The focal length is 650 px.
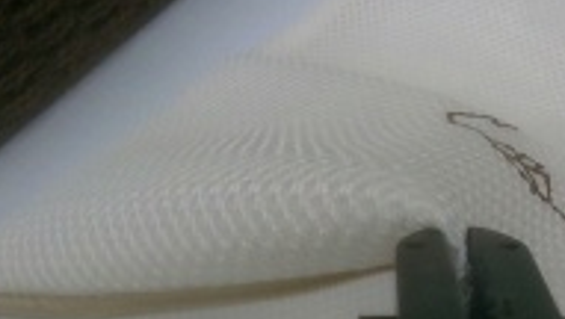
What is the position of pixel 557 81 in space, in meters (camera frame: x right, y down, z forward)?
(0.118, -0.034, 0.267)

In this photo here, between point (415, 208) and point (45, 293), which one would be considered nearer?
point (415, 208)

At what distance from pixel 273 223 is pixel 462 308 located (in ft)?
0.25

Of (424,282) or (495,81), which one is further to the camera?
(495,81)

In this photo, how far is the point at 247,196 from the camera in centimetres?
15.5

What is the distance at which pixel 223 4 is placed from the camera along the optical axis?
33.4 cm

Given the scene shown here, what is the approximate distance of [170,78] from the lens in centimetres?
30.9

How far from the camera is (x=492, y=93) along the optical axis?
10.61 inches

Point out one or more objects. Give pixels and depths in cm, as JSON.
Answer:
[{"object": "drawstring", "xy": [137, 296], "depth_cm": 17.2}]

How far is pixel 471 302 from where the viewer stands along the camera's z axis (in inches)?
3.45

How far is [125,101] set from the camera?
30.4 centimetres

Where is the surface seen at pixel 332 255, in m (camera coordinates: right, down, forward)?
(0.012, 0.023, 0.151)

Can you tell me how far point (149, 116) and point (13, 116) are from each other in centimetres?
5.4

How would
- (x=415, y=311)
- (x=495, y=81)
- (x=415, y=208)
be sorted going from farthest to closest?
1. (x=495, y=81)
2. (x=415, y=208)
3. (x=415, y=311)

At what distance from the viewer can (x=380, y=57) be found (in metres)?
0.29

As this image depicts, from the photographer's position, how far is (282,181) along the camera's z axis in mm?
155

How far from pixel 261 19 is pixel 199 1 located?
0.04 meters

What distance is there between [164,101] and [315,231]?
0.551 ft
